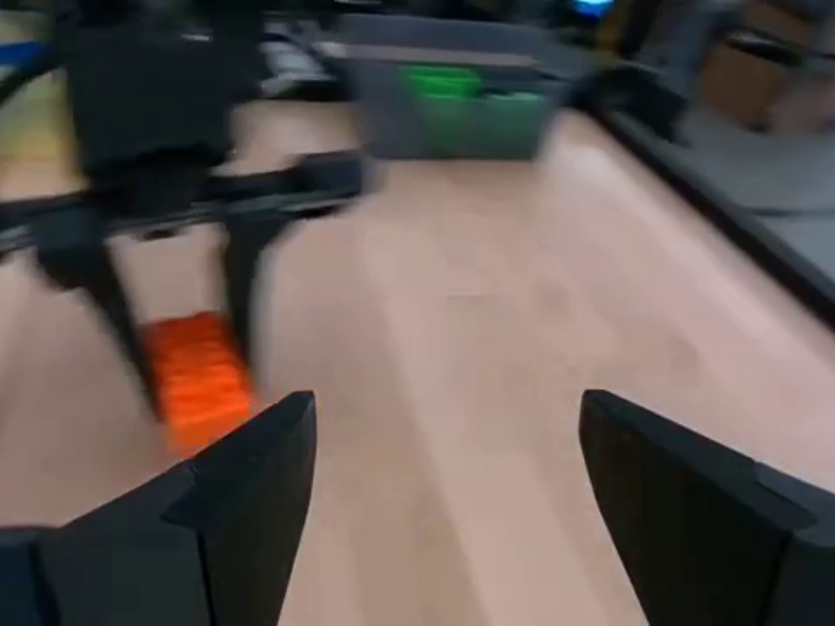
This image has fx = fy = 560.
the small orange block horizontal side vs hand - Left
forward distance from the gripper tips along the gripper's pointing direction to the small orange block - 10.3 cm
